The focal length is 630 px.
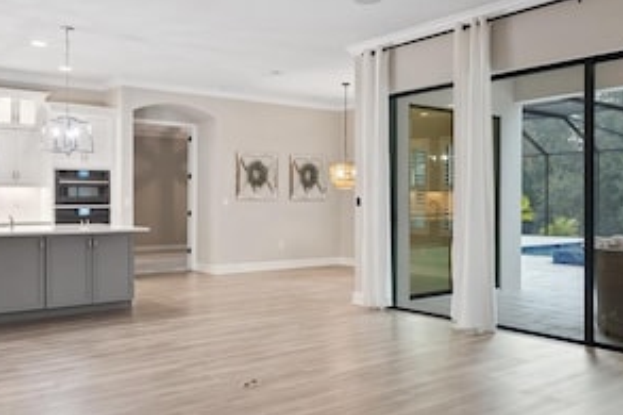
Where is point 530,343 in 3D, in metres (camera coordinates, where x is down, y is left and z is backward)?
(1.18, -1.90, -5.36)

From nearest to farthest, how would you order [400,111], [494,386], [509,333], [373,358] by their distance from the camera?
[494,386] < [373,358] < [509,333] < [400,111]

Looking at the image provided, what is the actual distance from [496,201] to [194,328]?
335 cm

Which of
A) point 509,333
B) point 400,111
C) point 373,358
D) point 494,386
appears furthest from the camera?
point 400,111

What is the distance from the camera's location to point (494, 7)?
5.83 m

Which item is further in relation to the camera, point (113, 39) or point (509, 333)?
point (113, 39)

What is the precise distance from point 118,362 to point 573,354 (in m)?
3.56

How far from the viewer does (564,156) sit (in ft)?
18.6

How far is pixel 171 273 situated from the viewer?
1071cm

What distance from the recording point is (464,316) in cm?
601

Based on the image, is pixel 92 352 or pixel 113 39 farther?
pixel 113 39

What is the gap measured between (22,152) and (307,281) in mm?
4444

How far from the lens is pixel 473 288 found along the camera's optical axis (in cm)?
597

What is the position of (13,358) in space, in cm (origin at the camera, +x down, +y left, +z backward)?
(117, 229, -503)

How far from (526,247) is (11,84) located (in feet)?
24.6

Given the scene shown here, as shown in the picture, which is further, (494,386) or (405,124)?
(405,124)

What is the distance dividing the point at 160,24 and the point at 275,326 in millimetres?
3367

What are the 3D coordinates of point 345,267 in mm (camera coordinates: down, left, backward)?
(1103, -650, -11664)

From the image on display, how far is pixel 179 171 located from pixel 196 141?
8.50 ft

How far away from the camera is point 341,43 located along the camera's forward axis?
7.45 meters

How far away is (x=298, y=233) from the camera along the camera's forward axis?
1166 cm

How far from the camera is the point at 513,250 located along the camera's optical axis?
701 cm

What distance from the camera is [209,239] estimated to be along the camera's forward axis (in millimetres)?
10710
